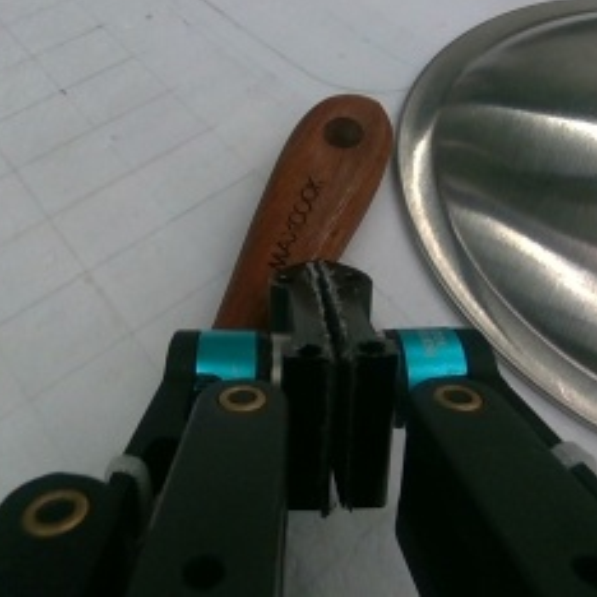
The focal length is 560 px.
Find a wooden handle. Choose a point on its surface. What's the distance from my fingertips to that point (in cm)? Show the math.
Where the fingertips would meet: at (301, 322), depth ≈ 11.2 cm
Wooden handle: at (335, 156), depth ≈ 12.2 cm
Ahead = object depth − fingertip depth = 12.2 − 11.2 = 1.0 cm
Right of the fingertips ≈ 0.8 cm
Down from the fingertips ≈ -3.6 cm
Distance = √(ahead² + right² + down²) = √(1.0² + 0.8² + (-3.6)²) = 3.8 cm
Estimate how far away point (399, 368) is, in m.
0.07
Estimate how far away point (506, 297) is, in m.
0.12
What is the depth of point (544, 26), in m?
0.16
